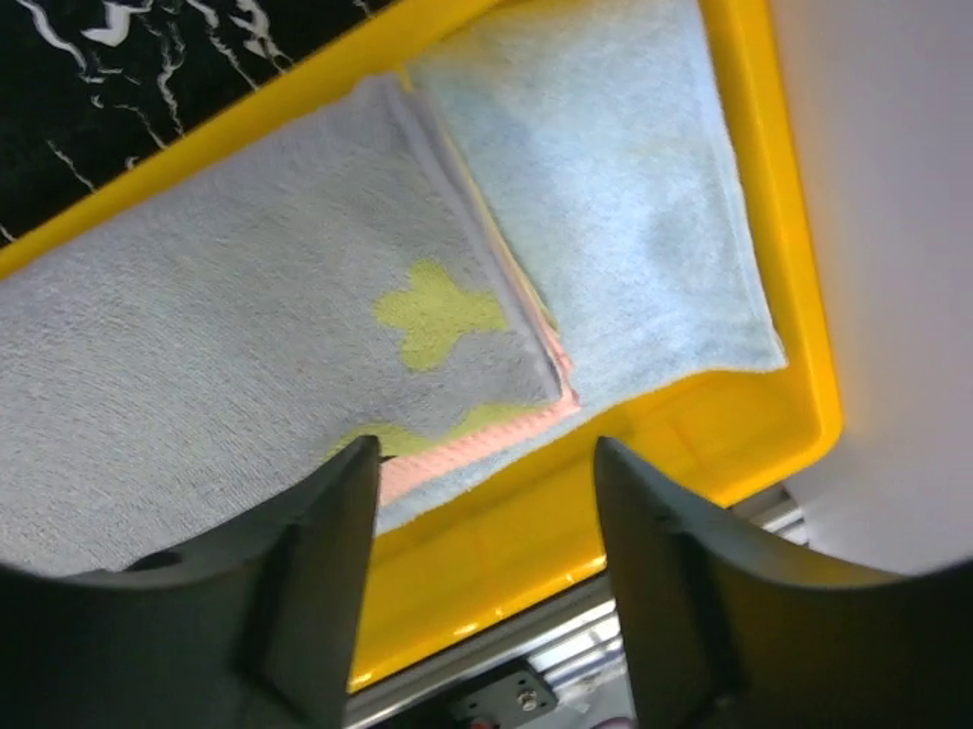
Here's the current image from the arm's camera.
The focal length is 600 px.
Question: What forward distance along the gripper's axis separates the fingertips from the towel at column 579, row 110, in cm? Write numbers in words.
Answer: Twelve centimetres.

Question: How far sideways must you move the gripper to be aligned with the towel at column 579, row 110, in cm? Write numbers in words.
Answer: Right by three centimetres.

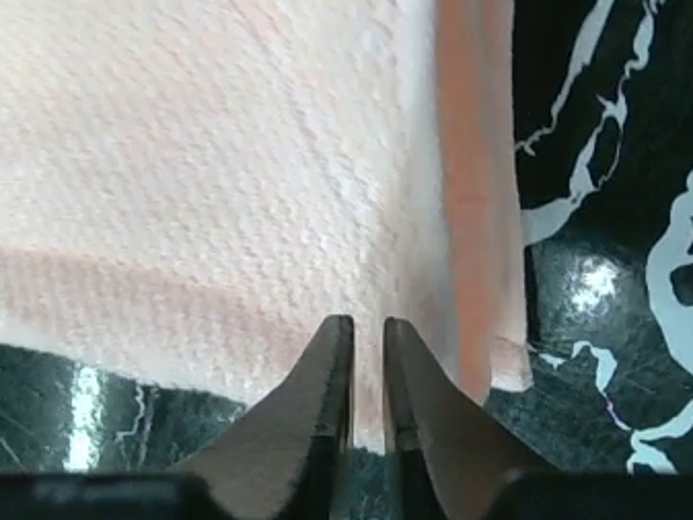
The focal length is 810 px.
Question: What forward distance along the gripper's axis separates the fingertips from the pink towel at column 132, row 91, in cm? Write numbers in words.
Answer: Five centimetres.

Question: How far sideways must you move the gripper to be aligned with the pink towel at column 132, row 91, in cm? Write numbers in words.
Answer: Left by five centimetres.

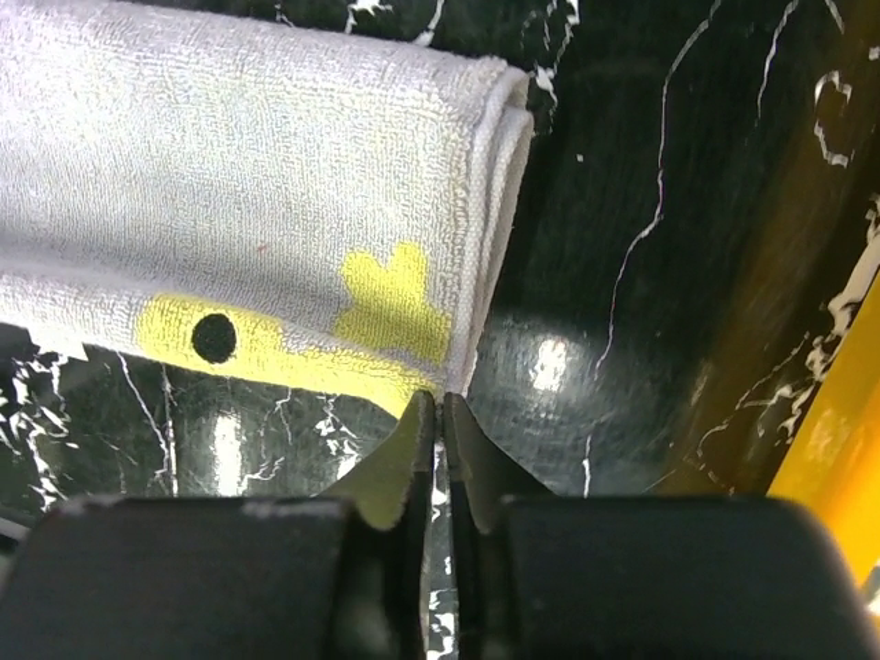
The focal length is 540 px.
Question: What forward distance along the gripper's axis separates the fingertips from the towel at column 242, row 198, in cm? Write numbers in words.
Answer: Six centimetres.

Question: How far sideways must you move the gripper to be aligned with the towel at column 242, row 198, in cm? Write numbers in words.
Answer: Left by six centimetres.

